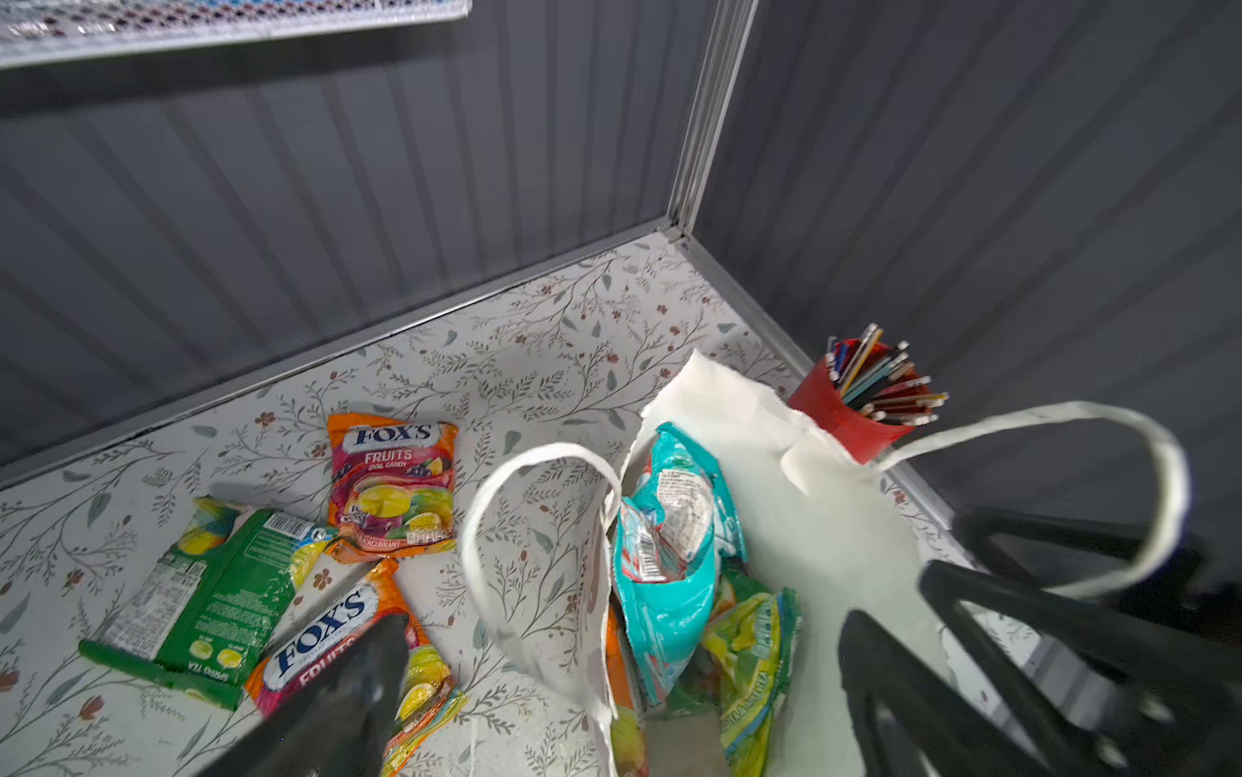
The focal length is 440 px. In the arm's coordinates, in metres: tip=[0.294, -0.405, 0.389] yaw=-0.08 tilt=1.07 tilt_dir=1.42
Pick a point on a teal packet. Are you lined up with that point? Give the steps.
Teal packet: pixel (679, 529)
Going straight down, the gripper lands at: (568, 696)
Error right in the picture: about 0.070 m
Error up in the picture: about 0.090 m
Picture right, in the arm's axes = (cos(yaw), sin(yaw)) = (cos(-0.08), sin(-0.08)) = (0.997, -0.080)
Picture up, in the arm's axes = (-sin(yaw), cos(yaw)) = (0.080, 0.997)
Move = error right * picture right + error up * picture up = 0.070 * (0.997, -0.080) + 0.090 * (0.080, 0.997) = (0.077, 0.084) m
New position = tip + move = (0.294, -0.405) + (0.077, 0.084) = (0.371, -0.321) m
Length of the move = sqrt(0.077^2 + 0.084^2) = 0.114 m
Lined up (within 0.02 m)? 0.114 >= 0.02, so no
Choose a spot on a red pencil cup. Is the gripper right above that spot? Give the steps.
Red pencil cup: pixel (864, 435)
Going straight down, the gripper lands at: (568, 696)
Error right in the picture: about 0.272 m
Error up in the picture: about 0.193 m
Picture right, in the arm's axes = (cos(yaw), sin(yaw)) = (cos(-0.08), sin(-0.08)) = (0.997, -0.080)
Picture up, in the arm's axes = (-sin(yaw), cos(yaw)) = (0.080, 0.997)
Move = error right * picture right + error up * picture up = 0.272 * (0.997, -0.080) + 0.193 * (0.080, 0.997) = (0.287, 0.171) m
New position = tip + move = (0.294, -0.405) + (0.287, 0.171) = (0.581, -0.234) m
Length of the move = sqrt(0.287^2 + 0.171^2) = 0.334 m
Lined up (within 0.02 m)? 0.334 >= 0.02, so no
